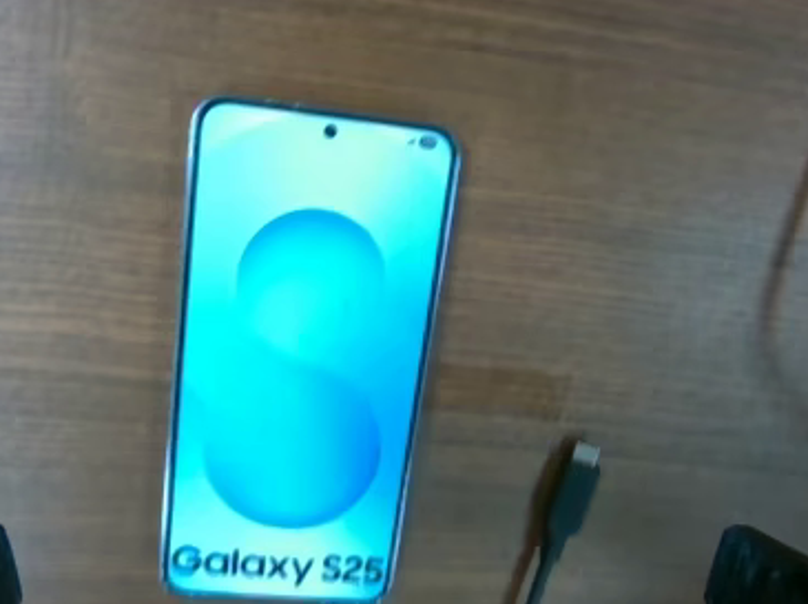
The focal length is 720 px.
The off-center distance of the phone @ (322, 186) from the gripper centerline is 13mm to the left.
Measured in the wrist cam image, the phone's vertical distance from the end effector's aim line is 17mm up.
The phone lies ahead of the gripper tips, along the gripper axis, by 115mm.
